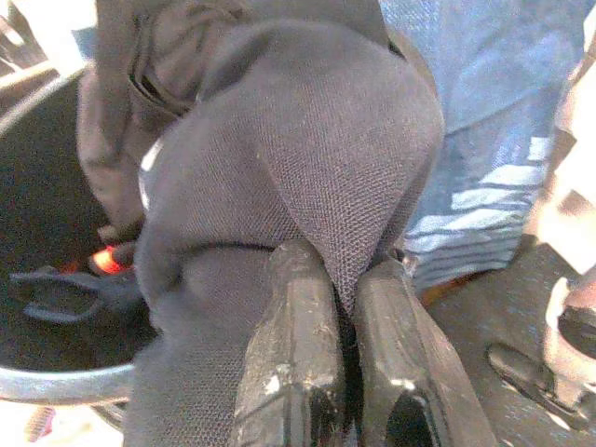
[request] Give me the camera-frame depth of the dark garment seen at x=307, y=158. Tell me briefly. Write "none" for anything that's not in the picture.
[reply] Close to 3.7 inches.
